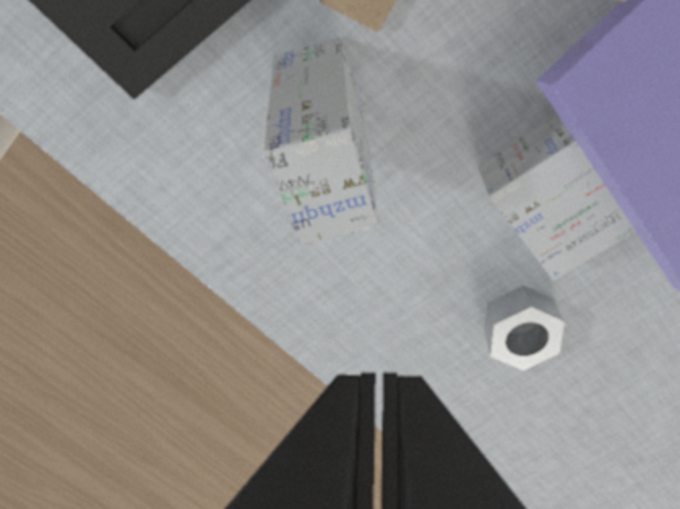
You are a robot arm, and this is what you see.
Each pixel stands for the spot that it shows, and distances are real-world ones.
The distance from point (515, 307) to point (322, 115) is 18.9 cm.
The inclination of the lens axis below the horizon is 56°.
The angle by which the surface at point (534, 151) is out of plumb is 0°.
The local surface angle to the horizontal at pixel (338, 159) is 0°.
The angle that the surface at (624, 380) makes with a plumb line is 90°.
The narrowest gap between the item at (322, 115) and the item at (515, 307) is 13.2 cm.
